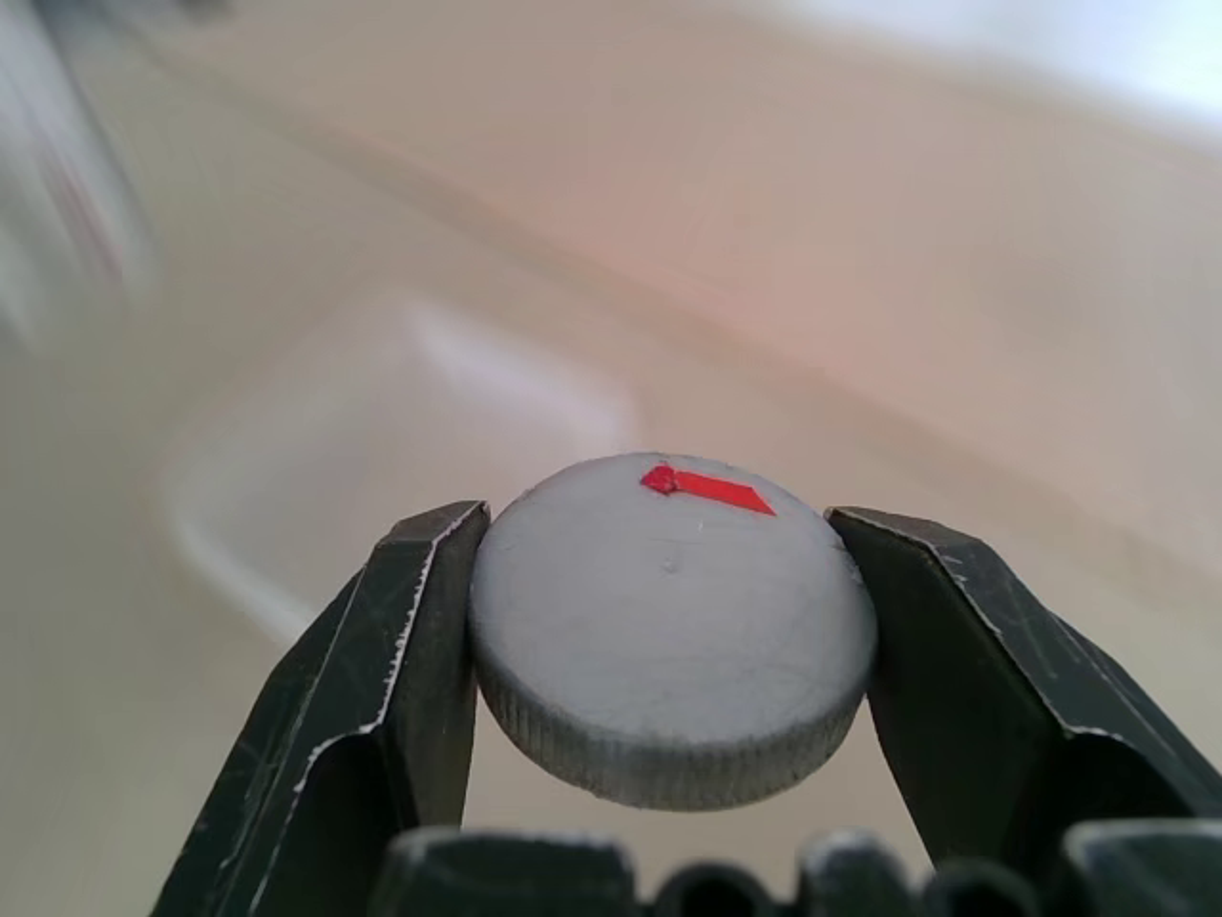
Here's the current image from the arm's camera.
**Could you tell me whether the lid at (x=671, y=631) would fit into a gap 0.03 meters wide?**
nope

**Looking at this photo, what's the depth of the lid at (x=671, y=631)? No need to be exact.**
Close to 8 centimeters.

